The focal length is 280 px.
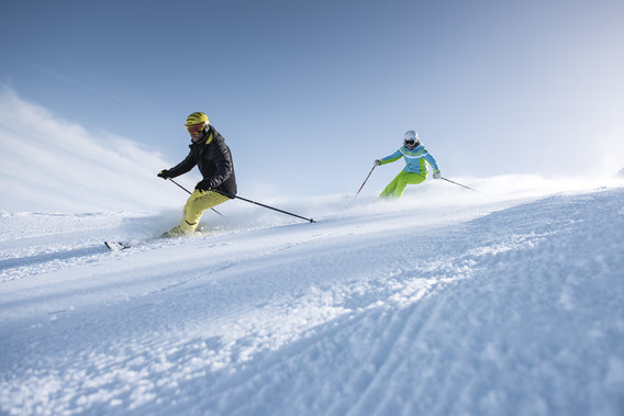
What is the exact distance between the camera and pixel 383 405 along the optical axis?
0.84 m

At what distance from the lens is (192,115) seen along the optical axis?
4621mm

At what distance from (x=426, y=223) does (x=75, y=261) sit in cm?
378

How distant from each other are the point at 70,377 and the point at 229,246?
210 cm

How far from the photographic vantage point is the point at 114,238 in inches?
199

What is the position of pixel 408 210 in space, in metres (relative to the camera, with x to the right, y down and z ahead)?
(1.75, 0.04, 5.04)

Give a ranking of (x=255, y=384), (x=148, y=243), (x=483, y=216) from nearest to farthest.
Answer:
(x=255, y=384), (x=483, y=216), (x=148, y=243)

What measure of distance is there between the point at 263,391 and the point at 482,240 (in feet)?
5.97

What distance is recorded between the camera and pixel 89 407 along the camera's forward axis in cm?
87

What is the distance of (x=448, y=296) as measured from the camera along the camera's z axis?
4.21 ft

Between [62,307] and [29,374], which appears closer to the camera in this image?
[29,374]

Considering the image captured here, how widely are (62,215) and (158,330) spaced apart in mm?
11296

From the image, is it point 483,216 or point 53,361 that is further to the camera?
point 483,216

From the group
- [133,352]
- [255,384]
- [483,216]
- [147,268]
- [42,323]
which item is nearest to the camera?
[255,384]

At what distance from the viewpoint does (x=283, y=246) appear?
9.20 ft

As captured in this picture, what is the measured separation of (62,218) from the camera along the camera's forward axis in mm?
8763

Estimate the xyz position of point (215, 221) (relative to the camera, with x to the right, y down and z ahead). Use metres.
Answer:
(-2.33, 0.31, 6.85)

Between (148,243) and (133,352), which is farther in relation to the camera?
(148,243)

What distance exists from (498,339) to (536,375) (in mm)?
159

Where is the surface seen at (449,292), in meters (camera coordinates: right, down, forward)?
(0.65, 0.40, 1.32)

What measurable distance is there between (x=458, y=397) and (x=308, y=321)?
1.96ft

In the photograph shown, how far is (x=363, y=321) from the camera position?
1182mm

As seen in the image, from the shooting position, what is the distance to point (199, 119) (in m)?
4.62
